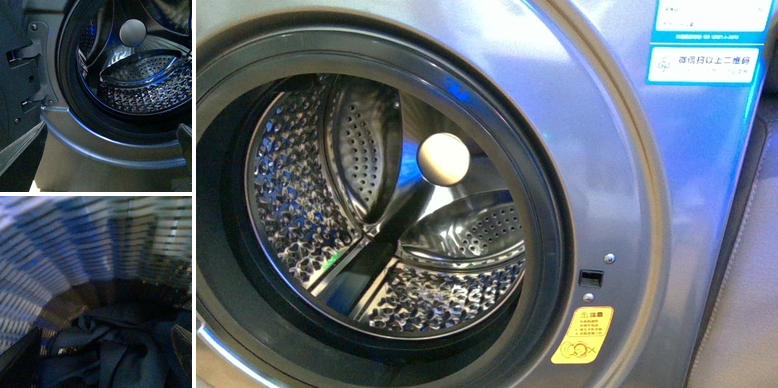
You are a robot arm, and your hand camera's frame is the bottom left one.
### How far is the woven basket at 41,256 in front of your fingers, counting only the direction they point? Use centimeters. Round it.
~10 cm

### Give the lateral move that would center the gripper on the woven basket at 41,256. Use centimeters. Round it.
Left by 6 cm

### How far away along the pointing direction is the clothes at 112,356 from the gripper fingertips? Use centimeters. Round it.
~8 cm

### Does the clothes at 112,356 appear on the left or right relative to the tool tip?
Right

